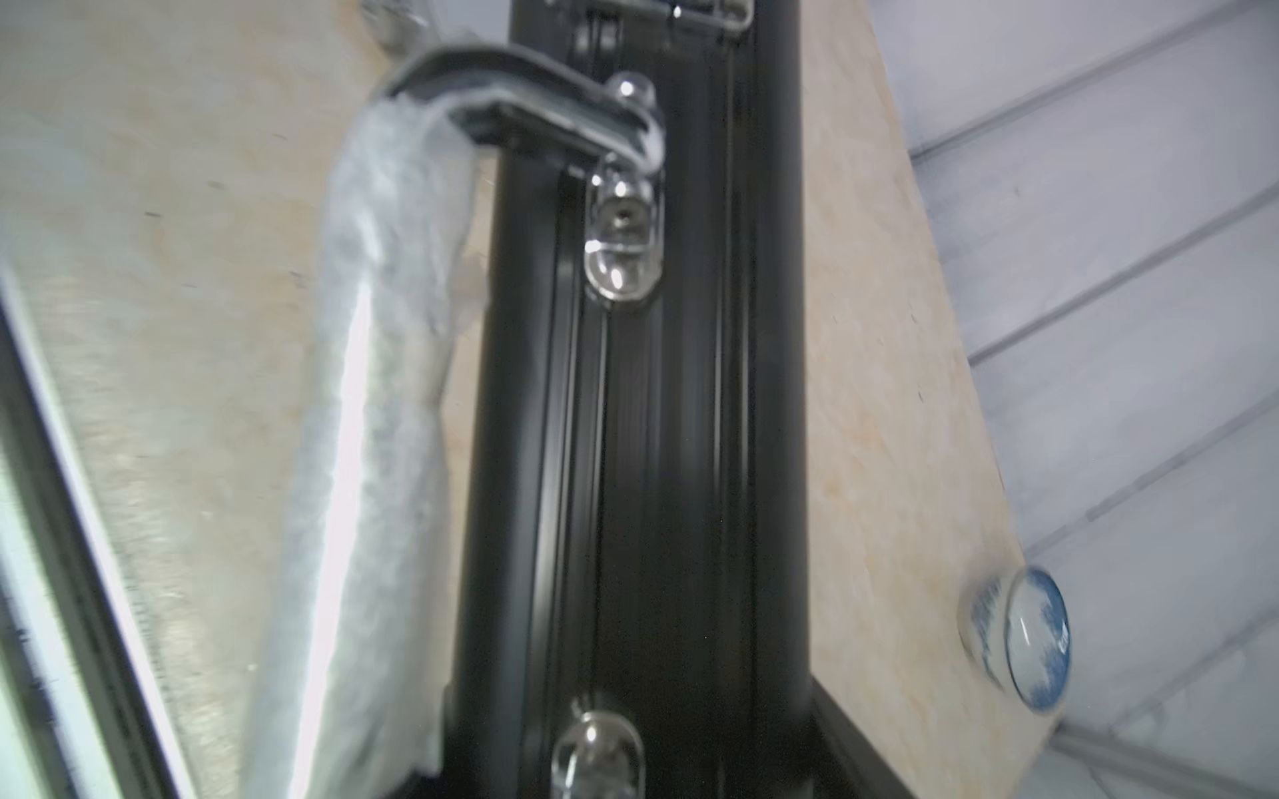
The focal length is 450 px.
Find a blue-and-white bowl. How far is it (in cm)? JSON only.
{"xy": [1014, 625], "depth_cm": 39.2}
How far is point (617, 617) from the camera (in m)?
0.064
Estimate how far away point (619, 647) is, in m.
0.063
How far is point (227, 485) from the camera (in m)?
0.208
